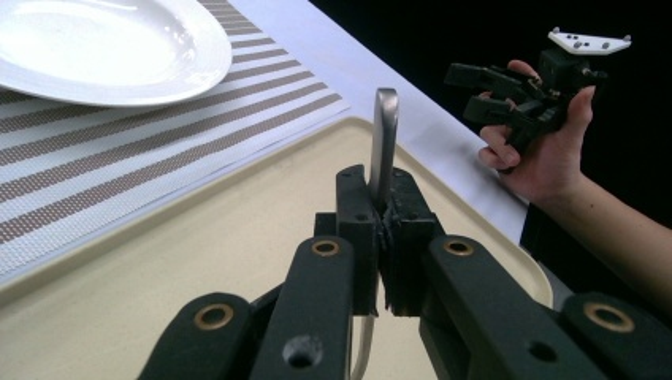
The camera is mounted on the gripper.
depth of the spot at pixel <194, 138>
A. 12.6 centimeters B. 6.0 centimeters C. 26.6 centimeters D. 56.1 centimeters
C.
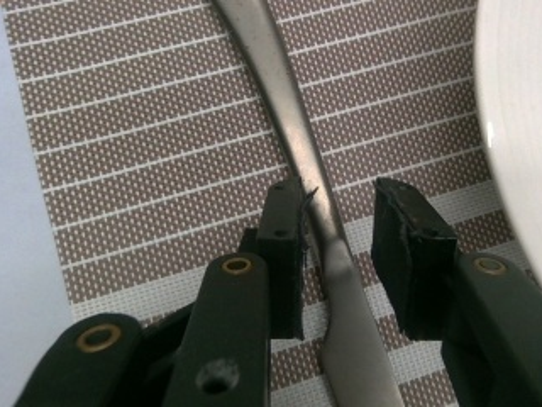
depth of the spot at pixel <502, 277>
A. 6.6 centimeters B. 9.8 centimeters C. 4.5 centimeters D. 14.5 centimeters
A.
